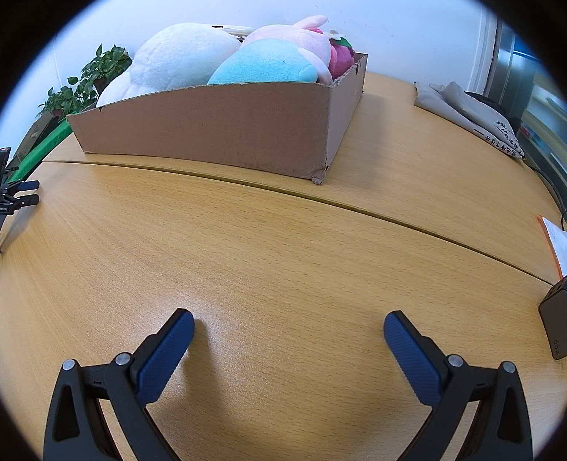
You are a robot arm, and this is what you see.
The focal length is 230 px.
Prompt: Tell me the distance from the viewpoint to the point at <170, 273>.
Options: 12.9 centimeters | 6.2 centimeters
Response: 12.9 centimeters

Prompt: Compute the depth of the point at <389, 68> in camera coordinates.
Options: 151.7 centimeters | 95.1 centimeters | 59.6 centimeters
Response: 59.6 centimeters

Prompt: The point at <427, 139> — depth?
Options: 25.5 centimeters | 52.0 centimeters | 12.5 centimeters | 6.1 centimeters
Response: 25.5 centimeters

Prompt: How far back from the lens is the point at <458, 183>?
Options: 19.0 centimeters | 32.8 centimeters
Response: 19.0 centimeters

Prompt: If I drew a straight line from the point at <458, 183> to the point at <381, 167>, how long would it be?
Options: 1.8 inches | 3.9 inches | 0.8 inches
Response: 3.9 inches

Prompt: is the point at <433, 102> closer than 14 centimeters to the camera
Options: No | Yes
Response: No

